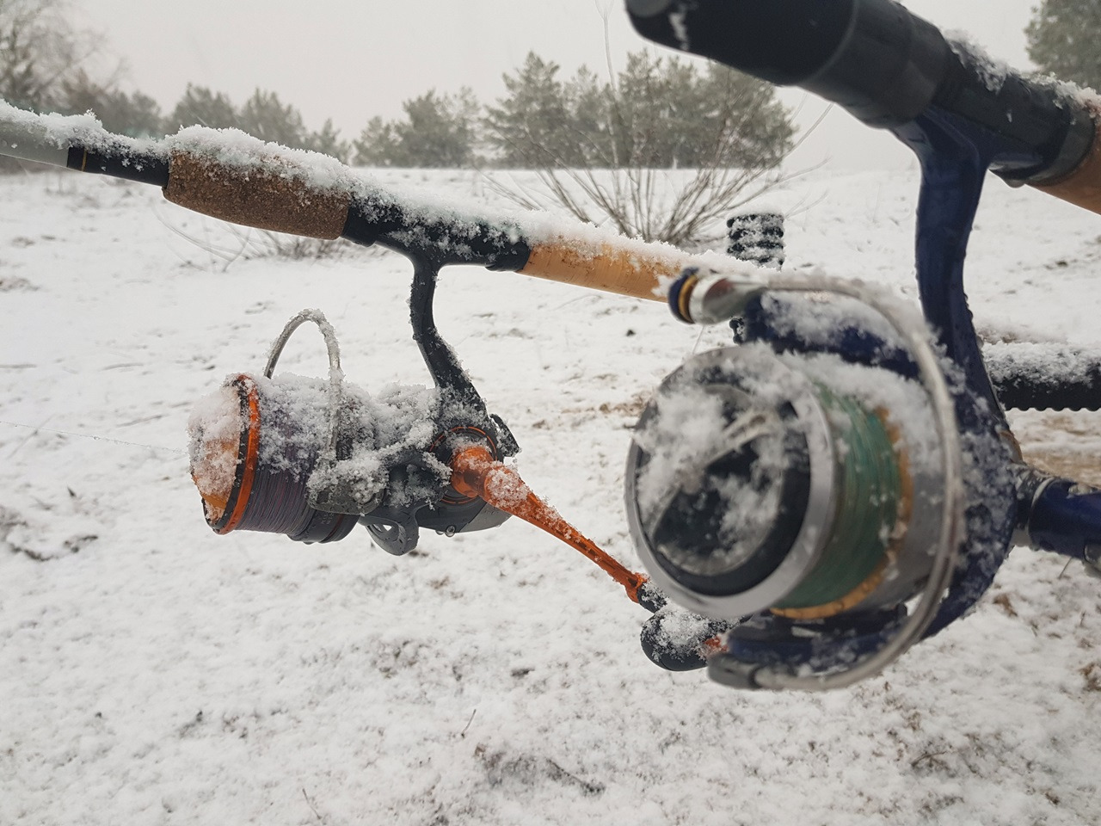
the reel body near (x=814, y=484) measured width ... 90 mm
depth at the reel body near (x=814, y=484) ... 162 mm
